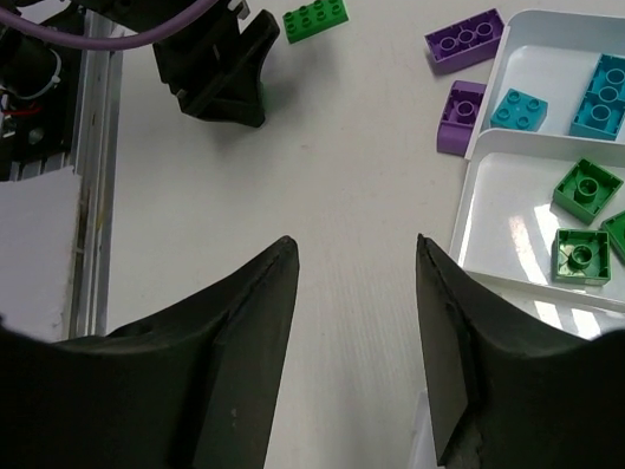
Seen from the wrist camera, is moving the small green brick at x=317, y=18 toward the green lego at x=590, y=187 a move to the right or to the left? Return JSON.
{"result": "right"}
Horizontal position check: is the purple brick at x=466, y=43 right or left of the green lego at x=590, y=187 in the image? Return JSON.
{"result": "left"}
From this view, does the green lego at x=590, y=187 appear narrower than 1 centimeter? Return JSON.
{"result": false}
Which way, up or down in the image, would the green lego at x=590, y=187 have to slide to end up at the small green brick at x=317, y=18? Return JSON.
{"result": "up"}
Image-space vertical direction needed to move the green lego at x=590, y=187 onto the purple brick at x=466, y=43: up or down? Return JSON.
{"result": "up"}
